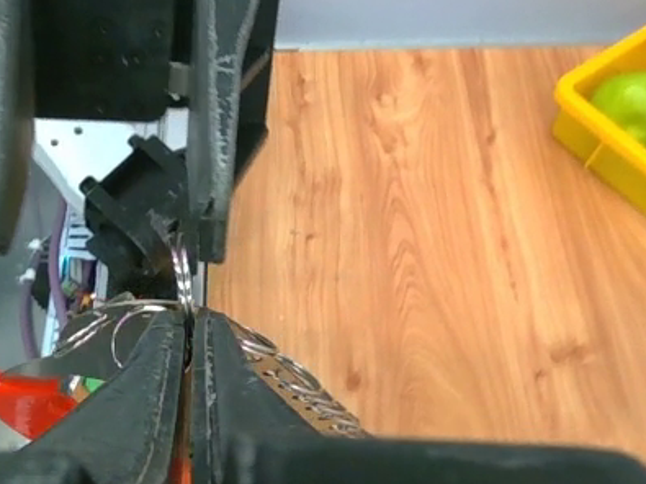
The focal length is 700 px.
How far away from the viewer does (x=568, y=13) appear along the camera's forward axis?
784mm

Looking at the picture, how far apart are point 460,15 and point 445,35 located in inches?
1.11

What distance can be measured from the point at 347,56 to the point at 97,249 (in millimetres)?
364

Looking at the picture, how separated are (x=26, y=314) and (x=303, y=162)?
280mm

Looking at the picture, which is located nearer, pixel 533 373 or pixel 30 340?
pixel 30 340

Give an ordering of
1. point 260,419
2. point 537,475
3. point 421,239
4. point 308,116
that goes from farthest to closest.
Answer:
point 308,116 → point 421,239 → point 260,419 → point 537,475

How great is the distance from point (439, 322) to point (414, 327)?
20mm

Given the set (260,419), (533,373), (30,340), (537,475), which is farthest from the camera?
(533,373)

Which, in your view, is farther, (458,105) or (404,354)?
(458,105)

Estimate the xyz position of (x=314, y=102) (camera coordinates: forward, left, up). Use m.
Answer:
(0.688, 0.011, 0.135)

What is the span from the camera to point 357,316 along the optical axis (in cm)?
58.2

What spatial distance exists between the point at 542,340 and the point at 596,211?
0.136m

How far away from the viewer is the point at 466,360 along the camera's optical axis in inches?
22.56

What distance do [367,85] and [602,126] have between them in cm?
20.8

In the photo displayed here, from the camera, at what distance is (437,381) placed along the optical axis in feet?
1.845

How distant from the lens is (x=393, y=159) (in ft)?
2.171

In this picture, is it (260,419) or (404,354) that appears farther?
(404,354)

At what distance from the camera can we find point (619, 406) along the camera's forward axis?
0.568 meters

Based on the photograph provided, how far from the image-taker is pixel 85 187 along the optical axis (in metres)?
0.442

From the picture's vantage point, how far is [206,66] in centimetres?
14.3

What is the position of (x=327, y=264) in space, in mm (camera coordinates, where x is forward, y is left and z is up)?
(603, -1, -19)

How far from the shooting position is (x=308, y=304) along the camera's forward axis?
0.583m

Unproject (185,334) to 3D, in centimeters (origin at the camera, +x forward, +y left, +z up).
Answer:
(12.5, 2.5, -1.7)
